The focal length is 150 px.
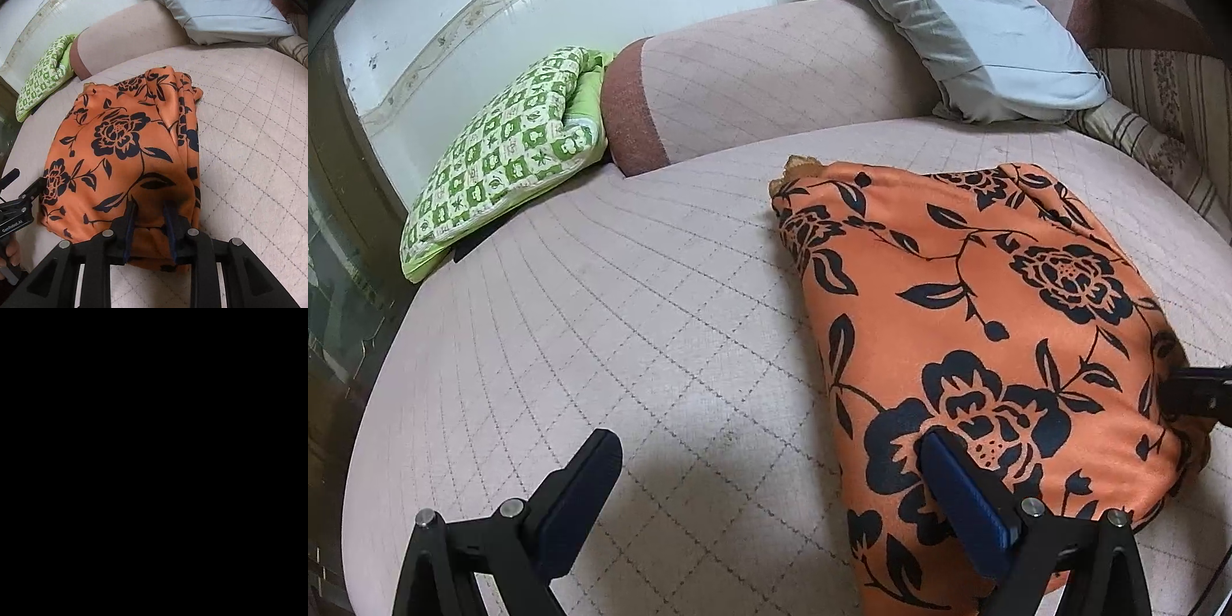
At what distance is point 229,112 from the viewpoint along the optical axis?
177mm

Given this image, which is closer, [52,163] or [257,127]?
[257,127]

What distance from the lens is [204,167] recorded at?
0.15 meters

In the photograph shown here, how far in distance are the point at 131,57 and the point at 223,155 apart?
1.594ft

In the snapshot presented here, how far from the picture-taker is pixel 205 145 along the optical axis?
167 mm

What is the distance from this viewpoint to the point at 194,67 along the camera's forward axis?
261mm

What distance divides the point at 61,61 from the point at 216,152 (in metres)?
0.74

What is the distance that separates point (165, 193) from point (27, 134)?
2.311 feet

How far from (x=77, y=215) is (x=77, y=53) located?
0.63 metres

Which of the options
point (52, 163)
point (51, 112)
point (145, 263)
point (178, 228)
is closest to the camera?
point (178, 228)

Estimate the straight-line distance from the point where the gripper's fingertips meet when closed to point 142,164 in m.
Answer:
0.04

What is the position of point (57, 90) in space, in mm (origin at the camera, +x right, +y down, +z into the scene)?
(-468, -327, 548)

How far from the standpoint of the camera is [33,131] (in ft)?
1.49

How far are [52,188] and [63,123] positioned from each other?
12.0cm

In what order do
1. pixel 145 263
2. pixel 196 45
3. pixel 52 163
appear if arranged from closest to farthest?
1. pixel 145 263
2. pixel 52 163
3. pixel 196 45

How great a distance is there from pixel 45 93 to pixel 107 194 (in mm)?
683

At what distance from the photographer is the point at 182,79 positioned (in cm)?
18.5

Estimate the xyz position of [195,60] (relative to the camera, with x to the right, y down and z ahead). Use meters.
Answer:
(0.096, -0.219, 0.277)

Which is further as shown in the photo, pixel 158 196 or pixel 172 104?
pixel 172 104

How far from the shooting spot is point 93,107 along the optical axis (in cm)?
23.9

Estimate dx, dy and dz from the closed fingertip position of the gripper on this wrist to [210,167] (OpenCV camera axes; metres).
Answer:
(0.066, -0.033, 0.026)

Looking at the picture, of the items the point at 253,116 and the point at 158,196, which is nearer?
the point at 158,196

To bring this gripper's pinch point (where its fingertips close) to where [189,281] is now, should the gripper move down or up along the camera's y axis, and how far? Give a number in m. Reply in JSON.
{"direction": "down", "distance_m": 0.074}

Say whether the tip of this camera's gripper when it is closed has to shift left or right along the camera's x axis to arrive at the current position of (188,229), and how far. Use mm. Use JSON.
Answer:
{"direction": "right", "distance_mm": 24}

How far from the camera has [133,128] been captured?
154 mm

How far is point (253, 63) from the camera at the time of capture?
209 mm

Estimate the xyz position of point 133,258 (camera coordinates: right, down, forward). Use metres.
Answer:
(-0.018, 0.093, 0.104)
